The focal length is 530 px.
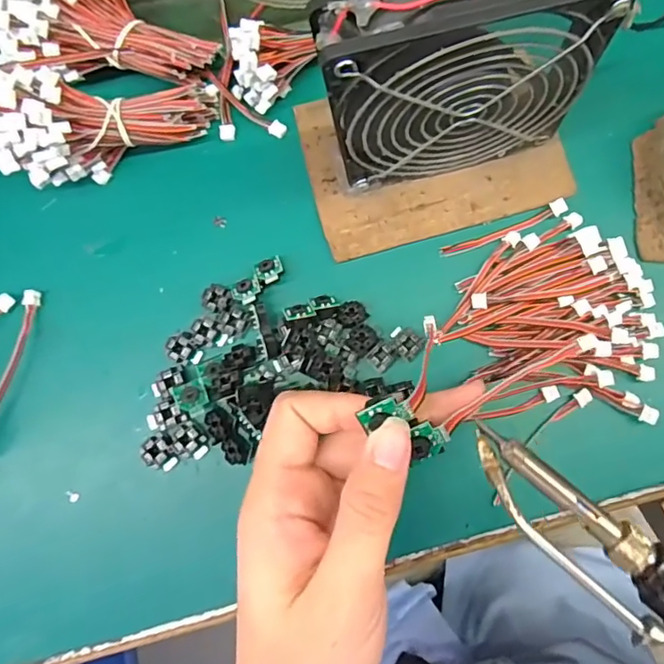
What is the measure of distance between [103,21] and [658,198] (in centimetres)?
32.1

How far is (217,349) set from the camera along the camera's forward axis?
29.5cm

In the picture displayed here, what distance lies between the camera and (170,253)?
1.002ft

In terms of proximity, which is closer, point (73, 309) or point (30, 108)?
point (30, 108)

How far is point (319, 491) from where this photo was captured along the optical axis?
0.192 metres

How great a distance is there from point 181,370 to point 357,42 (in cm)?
18.6

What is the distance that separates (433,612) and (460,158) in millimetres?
291

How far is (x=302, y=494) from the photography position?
0.185m

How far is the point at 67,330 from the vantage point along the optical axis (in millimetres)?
310

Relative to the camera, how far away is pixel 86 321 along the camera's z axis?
309 millimetres

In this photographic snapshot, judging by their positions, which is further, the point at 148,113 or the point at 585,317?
the point at 148,113

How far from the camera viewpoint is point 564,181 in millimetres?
280

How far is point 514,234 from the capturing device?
10.92 inches

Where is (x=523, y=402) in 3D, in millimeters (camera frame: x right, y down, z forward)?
(103, 37, 275)

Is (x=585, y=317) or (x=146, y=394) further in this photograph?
(x=146, y=394)

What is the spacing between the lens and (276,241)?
0.981 feet

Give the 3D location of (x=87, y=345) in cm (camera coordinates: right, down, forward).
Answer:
(-12.8, 0.5, 30.9)

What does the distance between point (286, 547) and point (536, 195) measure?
219 millimetres

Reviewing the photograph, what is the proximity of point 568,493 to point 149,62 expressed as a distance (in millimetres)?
299

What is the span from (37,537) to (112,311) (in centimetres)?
11.7

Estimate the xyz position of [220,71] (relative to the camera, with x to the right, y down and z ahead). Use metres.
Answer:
(-0.063, -0.152, 0.306)
